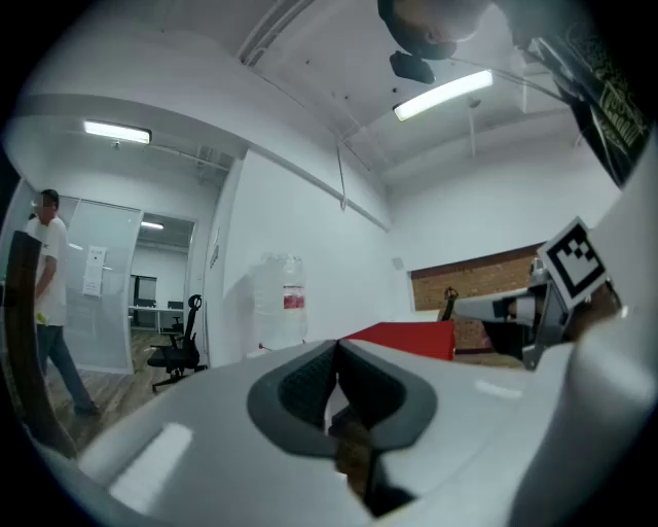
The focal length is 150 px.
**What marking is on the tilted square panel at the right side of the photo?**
It has a black and white blocky pattern, like a printed fiducial marker.

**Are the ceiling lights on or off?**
They are on.

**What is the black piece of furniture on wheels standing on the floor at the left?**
An office chair.

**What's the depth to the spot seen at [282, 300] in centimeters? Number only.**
60

